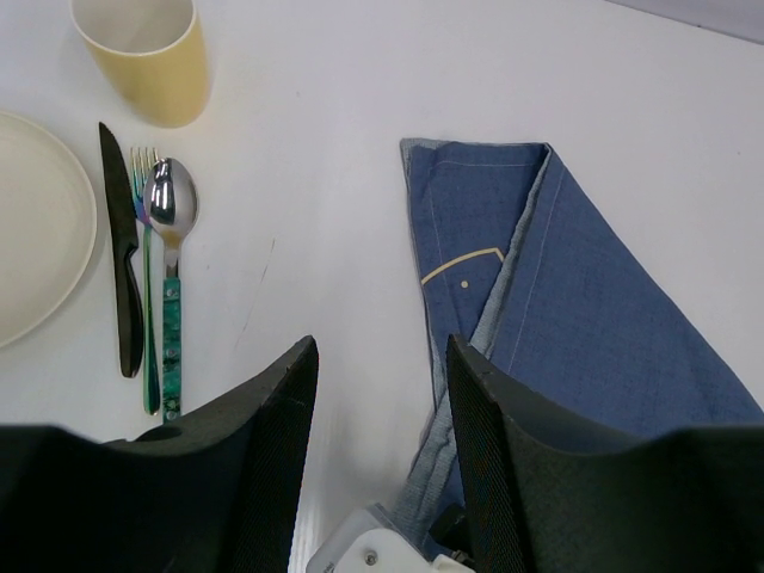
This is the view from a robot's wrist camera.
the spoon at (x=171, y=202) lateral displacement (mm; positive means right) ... -161
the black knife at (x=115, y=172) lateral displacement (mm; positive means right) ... -218
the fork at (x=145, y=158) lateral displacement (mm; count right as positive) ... -199
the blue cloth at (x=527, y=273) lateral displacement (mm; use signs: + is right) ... 135
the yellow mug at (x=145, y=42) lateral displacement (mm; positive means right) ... -186
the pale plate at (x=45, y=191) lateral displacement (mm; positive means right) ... -265
